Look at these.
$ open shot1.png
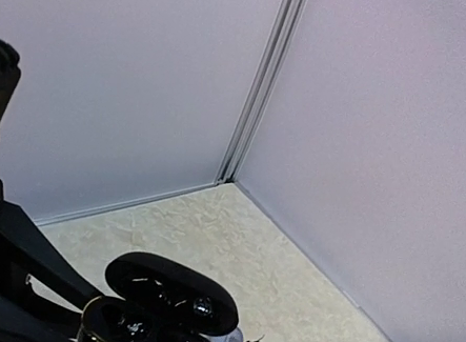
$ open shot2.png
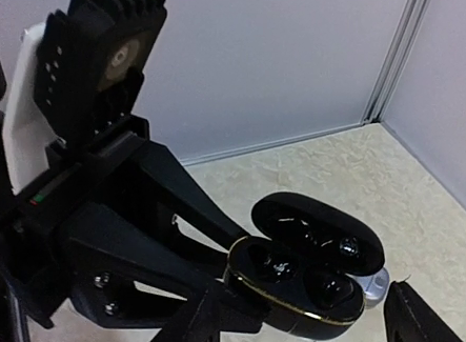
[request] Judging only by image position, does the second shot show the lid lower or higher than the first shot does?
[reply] higher
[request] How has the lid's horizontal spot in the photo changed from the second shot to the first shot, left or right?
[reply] left
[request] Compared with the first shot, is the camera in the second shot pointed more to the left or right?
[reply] left
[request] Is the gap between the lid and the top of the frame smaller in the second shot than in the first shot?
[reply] yes
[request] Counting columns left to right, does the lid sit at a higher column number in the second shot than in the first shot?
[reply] yes
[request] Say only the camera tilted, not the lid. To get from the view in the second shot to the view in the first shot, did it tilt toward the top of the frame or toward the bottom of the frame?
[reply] toward the top of the frame
